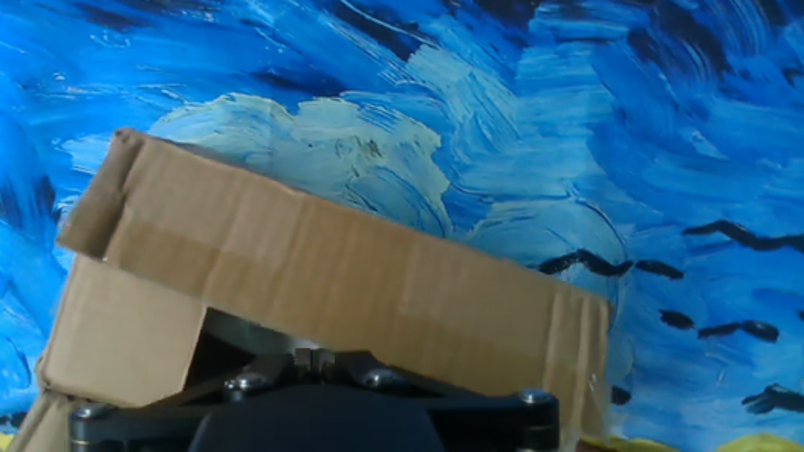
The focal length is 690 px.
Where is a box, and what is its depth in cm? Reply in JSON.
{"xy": [194, 237], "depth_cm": 26.0}
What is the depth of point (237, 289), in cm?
25.3
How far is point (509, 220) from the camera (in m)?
0.412
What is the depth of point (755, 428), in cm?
40.8
